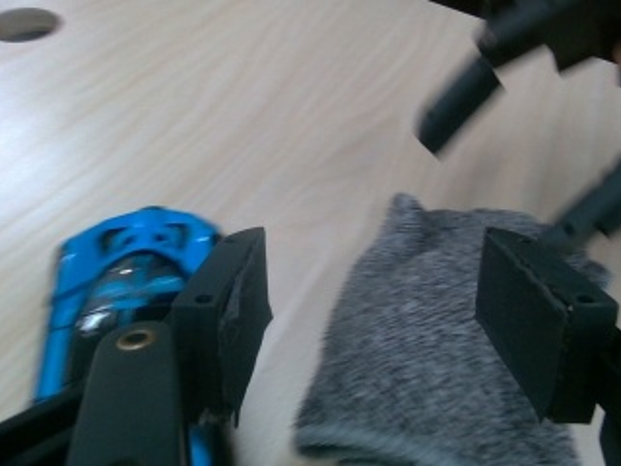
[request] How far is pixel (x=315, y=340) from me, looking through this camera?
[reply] Around 18.8 cm
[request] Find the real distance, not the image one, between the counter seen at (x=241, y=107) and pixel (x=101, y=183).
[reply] Around 10.1 cm
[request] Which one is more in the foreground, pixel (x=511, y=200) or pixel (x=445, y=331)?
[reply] Pixel (x=445, y=331)
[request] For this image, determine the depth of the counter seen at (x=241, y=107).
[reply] Around 28.3 cm
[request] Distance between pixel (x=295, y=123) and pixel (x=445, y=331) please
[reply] Around 18.0 cm
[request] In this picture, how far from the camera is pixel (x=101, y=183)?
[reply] Around 23.4 cm
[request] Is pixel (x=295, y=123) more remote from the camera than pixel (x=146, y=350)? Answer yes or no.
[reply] Yes
